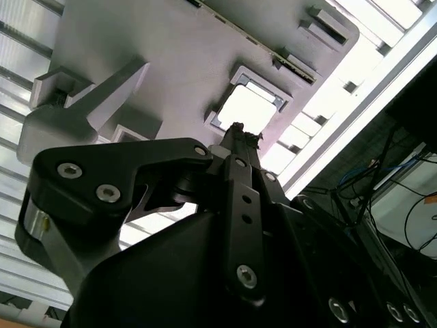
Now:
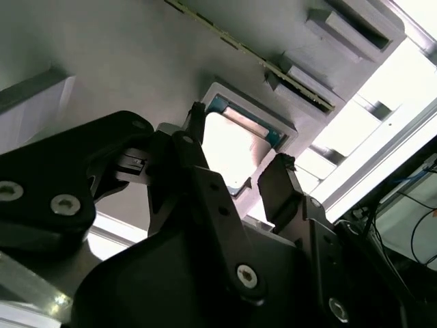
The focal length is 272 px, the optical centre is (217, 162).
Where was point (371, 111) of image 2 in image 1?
[344, 87]
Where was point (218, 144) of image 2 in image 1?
[242, 107]
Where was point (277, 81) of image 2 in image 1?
[280, 64]
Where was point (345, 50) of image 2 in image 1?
[323, 45]
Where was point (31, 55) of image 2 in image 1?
[123, 49]
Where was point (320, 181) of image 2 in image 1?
[310, 138]
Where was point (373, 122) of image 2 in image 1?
[345, 94]
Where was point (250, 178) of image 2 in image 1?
[262, 133]
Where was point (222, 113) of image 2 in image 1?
[246, 85]
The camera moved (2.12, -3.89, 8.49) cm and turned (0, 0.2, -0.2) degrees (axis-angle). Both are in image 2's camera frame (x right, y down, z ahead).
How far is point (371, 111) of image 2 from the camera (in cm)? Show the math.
Match in image 1: (344, 87)
Lens distortion: small
Without the rotation = (344, 87) rotated by (0, -0.2, 0.2) degrees = (343, 88)
Shift in x = 343 - 371 = -28 px
Pixels from centre = 343 - 217 = 126 px
Depth = (focal length * move right - pixels from centre * move ahead) / shift = (272 * 2.12 - 126 * 8.49) / (-28) = (576.64 - 1069.74) / (-28) = -493.1 / (-28) = 17.6 cm
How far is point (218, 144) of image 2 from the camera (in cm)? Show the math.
Match in image 1: (242, 107)
Lens distortion: small
Without the rotation = (242, 107) rotated by (0, -0.2, 0.2) degrees = (241, 107)
Shift in y = 107 - 144 = -37 px
Pixels from centre = 107 - 162 = -55 px
Depth = (focal length * move down - pixels from centre * move ahead) / shift = (272 * (-3.89) - (-55) * 8.49) / (-37) = (-1058.08 - (-466.95)) / (-37) = -591.13 / (-37) = 16.0 cm
